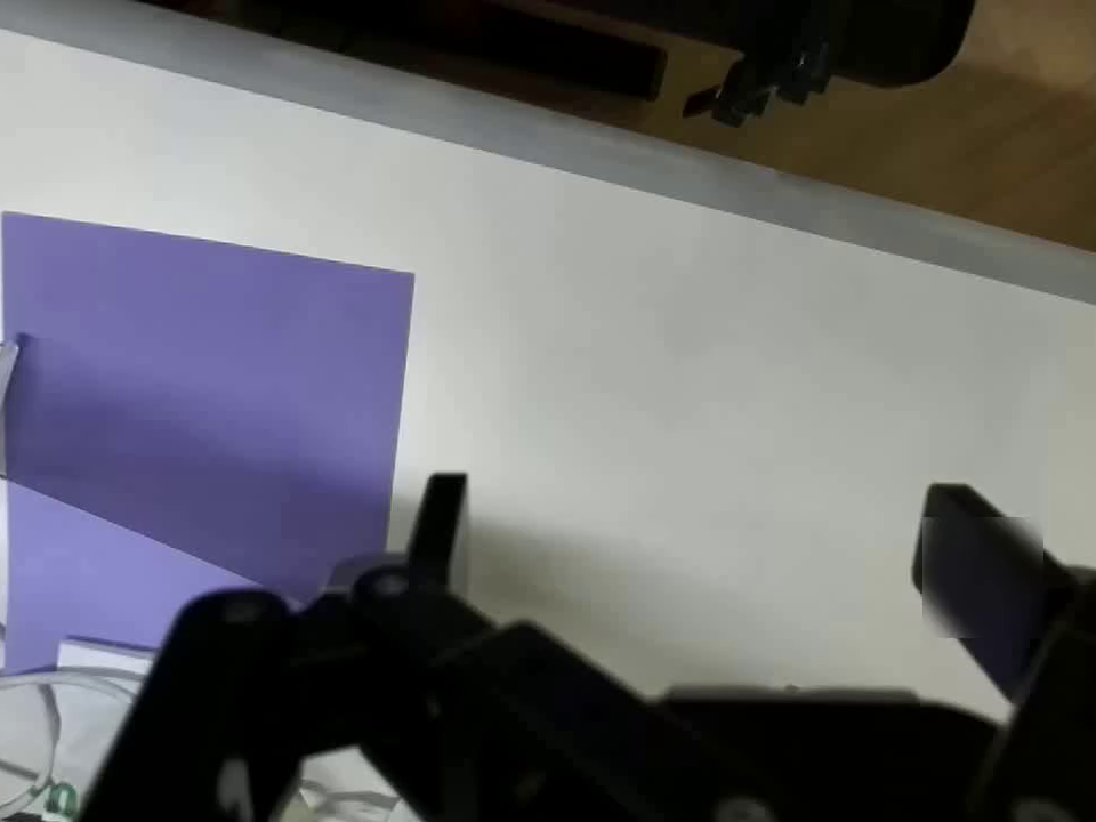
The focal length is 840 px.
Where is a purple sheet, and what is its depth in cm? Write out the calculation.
Location: (209, 386)
Edge pixels: (6, 441), (395, 438)
Apparent span = √((395 - 6)² + (441 - 438)²) = 389 px
Real span ≈ 25.9 cm
Distance = focal length · real span / apparent span = 840 · 25.9 / 389 = 55.9 cm
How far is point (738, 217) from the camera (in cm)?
55.9
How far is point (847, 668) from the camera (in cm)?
66.5
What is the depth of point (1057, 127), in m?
1.579
